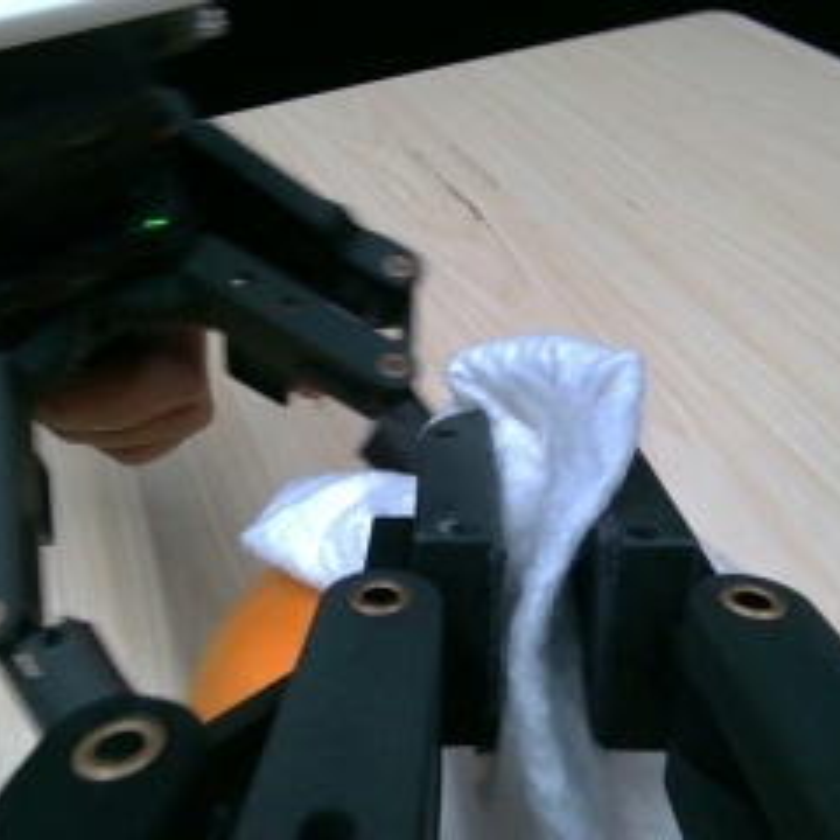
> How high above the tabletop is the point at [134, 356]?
Its height is 0.106 m.
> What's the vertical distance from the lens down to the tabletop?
It's 0.219 m up.
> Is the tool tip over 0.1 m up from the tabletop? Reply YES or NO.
YES
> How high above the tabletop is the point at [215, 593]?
Its height is 0.000 m.
